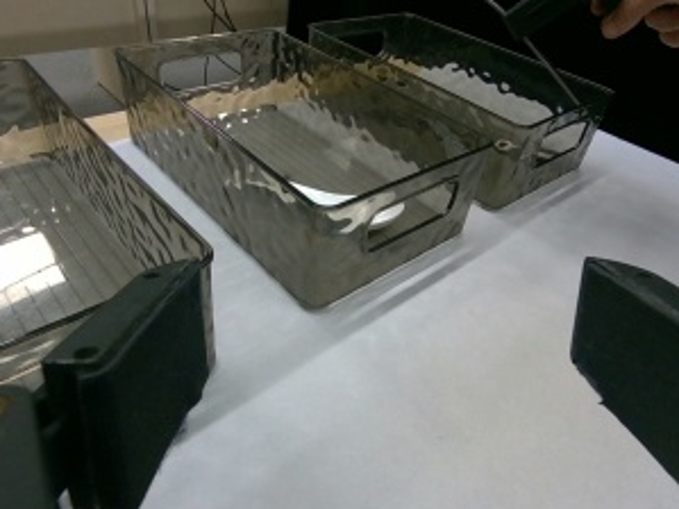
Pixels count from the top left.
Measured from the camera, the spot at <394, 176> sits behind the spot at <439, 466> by 0.183 metres.
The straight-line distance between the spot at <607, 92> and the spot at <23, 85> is 0.474 metres.
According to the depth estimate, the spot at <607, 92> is 0.434 metres from the camera.
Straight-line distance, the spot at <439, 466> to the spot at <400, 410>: 0.033 metres.
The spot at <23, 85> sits 0.354 metres from the camera.
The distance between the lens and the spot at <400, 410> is 0.250 metres.
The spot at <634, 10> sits 0.333 metres from the camera.
